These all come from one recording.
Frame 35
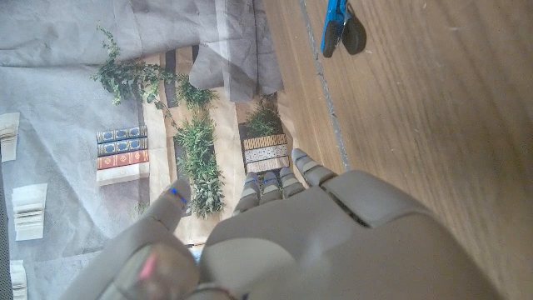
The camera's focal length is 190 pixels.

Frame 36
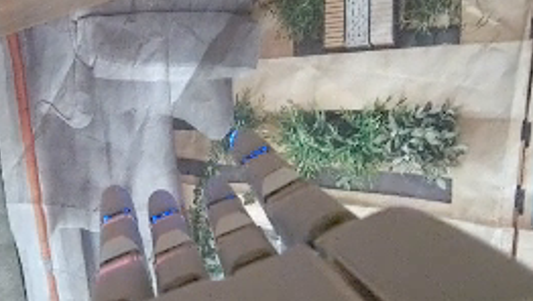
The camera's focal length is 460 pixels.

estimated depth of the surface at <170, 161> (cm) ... 89
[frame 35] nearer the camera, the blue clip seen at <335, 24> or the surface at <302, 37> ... blue clip seen at <335, 24>
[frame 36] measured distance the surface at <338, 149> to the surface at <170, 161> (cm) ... 34
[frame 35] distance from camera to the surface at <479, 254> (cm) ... 11
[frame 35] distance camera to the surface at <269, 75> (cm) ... 55
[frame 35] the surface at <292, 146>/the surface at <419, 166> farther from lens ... surface at <292, 146>
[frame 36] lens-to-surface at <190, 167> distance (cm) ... 85
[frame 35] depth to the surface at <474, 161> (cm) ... 10
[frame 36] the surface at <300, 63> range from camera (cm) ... 70
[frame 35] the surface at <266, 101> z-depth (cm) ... 54
